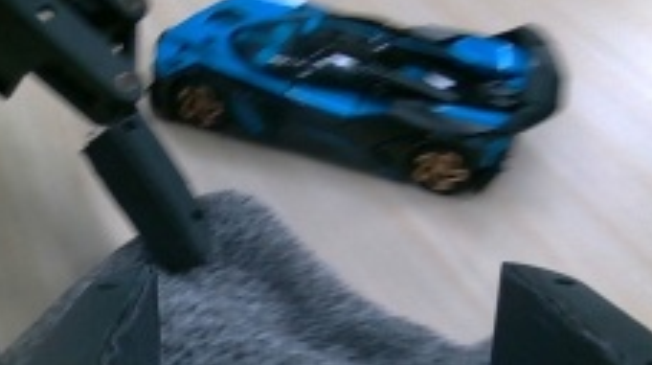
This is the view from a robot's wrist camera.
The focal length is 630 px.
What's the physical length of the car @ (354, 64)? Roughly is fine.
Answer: close to 139mm
